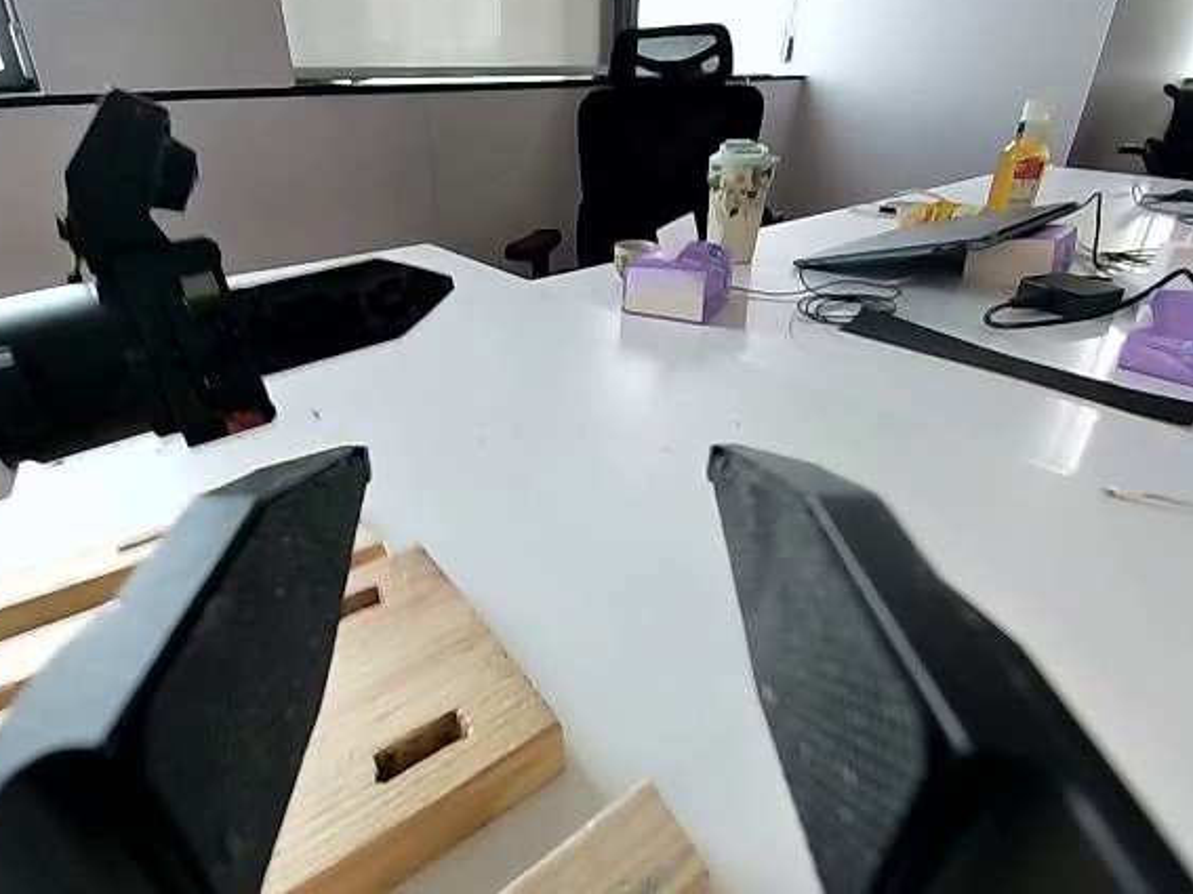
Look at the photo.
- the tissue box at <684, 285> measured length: 11.8 centimetres
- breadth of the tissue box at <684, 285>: 7.5 centimetres
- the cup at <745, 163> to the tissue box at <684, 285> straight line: 26.0 centimetres
